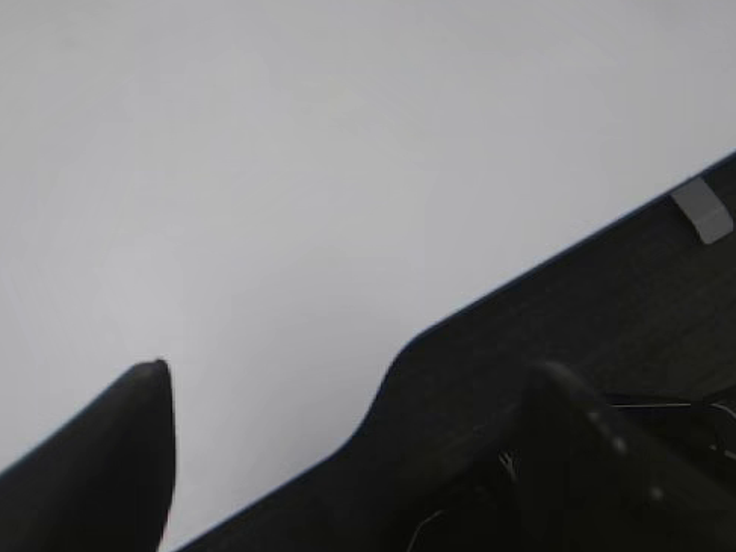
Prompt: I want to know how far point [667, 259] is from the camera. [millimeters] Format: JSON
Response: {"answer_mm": 1096}

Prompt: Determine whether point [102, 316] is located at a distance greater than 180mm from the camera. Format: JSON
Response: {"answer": true}

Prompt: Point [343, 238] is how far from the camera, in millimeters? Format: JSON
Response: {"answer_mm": 337}

